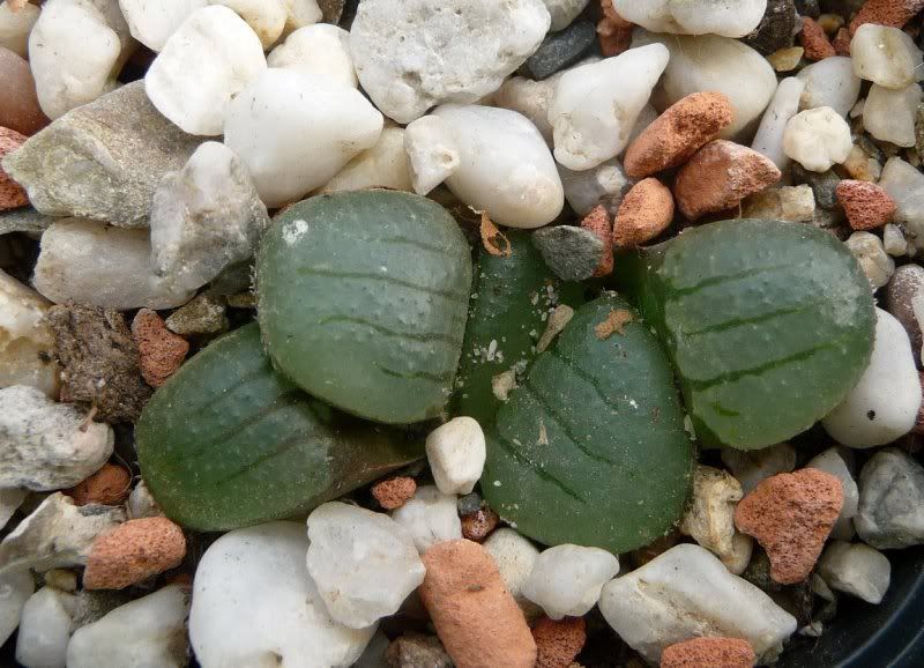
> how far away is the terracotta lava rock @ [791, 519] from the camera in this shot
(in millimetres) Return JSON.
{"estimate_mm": 87}
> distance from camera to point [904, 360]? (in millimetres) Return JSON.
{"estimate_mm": 90}
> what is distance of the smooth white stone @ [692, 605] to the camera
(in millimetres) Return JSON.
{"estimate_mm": 88}
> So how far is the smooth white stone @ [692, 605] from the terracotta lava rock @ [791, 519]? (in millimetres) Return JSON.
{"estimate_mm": 9}
